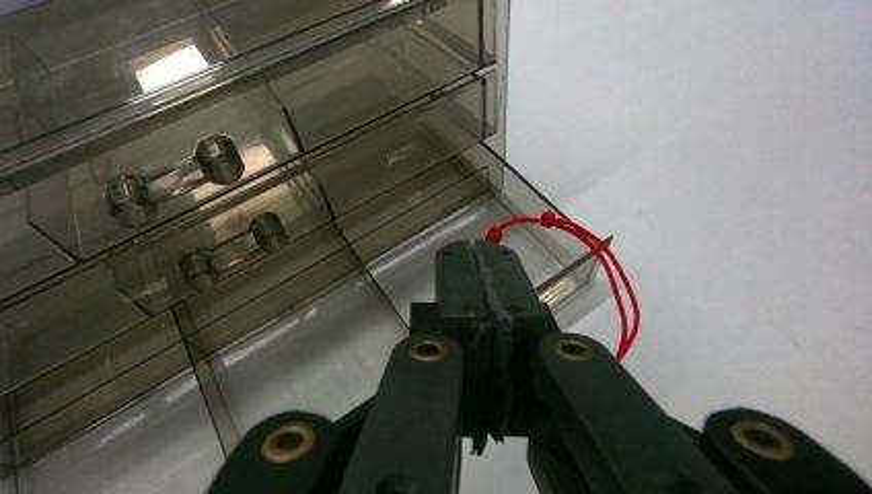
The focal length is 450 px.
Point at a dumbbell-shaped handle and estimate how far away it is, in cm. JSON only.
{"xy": [134, 194], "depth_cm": 11.6}
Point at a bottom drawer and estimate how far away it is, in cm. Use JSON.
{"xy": [293, 350], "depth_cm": 18.2}
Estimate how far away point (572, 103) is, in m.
0.263
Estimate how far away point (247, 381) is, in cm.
17.6
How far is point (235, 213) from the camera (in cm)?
14.4
